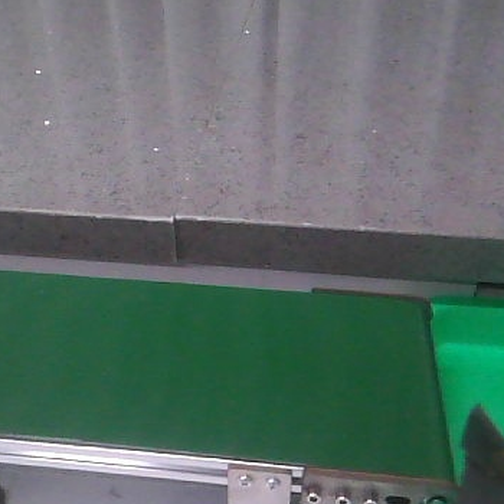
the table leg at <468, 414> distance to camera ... not visible
